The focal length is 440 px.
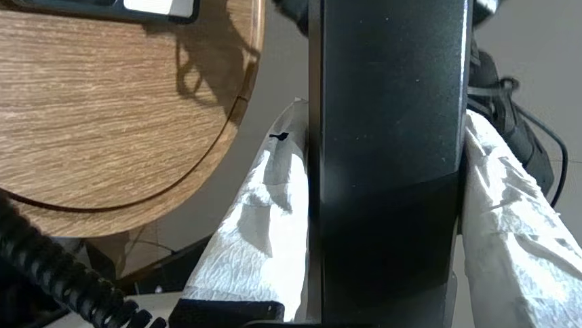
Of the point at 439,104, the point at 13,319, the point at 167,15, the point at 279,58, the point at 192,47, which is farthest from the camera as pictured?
the point at 279,58

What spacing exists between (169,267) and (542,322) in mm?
651

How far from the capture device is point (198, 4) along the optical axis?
0.375m

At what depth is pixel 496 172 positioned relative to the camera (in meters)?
0.102

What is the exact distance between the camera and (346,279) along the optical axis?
120mm

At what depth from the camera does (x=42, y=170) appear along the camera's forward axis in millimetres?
303

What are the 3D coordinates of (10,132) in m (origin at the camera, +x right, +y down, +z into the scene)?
(-0.168, -0.019, 0.282)

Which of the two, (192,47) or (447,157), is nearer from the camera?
(447,157)

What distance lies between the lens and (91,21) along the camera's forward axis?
1.064ft

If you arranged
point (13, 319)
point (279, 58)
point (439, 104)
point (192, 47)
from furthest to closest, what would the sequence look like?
point (279, 58) > point (13, 319) > point (192, 47) > point (439, 104)

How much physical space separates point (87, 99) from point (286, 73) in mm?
721

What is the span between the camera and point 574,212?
77.6 cm

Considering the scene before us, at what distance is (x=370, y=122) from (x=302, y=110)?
0.025m

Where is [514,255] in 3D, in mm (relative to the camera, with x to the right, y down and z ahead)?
(44, 18, 82)

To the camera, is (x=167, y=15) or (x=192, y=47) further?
(x=192, y=47)

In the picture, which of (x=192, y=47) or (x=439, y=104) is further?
(x=192, y=47)

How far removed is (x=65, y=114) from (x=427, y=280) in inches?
11.03

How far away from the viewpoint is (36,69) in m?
0.292

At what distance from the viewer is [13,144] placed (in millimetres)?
284

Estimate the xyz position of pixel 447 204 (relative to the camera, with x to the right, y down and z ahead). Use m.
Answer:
(0.041, 0.011, 0.112)

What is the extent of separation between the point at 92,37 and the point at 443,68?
295mm

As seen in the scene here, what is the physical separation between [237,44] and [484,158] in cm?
43.0

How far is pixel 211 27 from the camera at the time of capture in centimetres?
45.4
